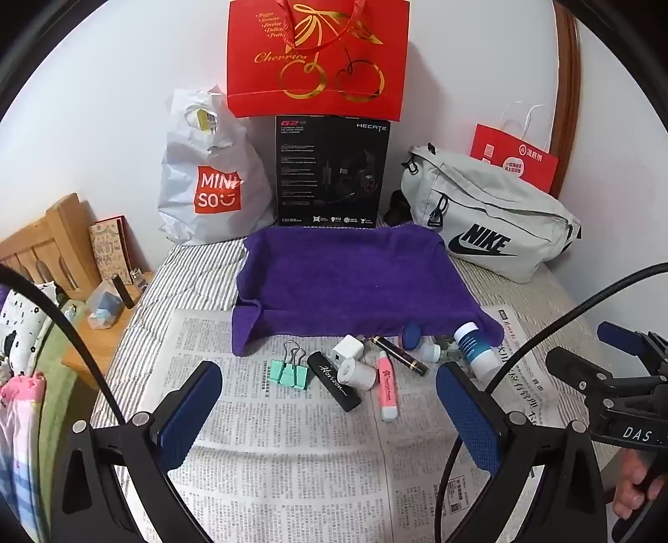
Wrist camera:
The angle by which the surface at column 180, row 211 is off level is 87 deg.
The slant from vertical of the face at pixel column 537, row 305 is 90 deg.
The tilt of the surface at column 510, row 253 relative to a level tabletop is 88 deg.
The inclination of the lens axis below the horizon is 37 deg.
